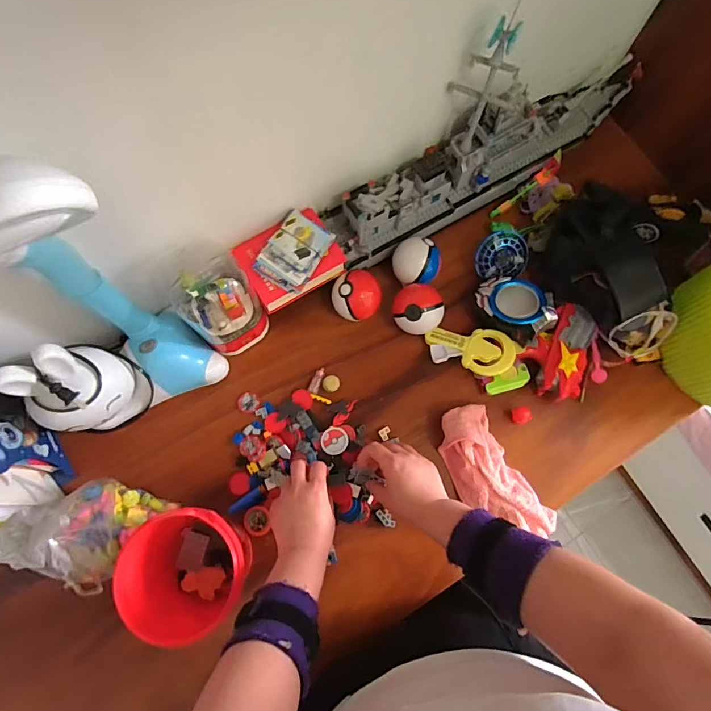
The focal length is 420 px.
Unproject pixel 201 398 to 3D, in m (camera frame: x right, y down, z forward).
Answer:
(-0.233, 0.068, 0.641)

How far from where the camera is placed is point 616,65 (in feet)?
2.329

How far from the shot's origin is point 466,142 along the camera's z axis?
61.8cm

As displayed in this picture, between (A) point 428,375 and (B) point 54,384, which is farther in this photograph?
(A) point 428,375

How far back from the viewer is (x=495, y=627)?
0.448 metres

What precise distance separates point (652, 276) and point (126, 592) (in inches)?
29.90

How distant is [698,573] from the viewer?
1206mm

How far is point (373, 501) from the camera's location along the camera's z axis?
0.579 meters

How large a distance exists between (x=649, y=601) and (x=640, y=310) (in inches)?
15.79

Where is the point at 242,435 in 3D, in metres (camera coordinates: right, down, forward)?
(-0.165, 0.119, 0.617)

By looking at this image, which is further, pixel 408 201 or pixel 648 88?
pixel 648 88

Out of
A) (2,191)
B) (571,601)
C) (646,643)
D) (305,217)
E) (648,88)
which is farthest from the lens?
(648,88)

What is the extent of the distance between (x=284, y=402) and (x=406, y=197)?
34.9cm

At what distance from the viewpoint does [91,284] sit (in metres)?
0.456

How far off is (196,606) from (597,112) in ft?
3.154

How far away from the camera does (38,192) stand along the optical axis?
0.234 meters

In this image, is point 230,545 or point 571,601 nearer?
point 571,601

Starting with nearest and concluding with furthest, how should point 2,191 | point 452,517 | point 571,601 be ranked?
1. point 2,191
2. point 571,601
3. point 452,517

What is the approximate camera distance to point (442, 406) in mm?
634

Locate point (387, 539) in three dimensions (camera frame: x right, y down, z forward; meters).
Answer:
(0.047, 0.267, 0.597)

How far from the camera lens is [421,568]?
1.894 ft

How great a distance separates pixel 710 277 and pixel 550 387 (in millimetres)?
244

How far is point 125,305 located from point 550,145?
26.68 inches
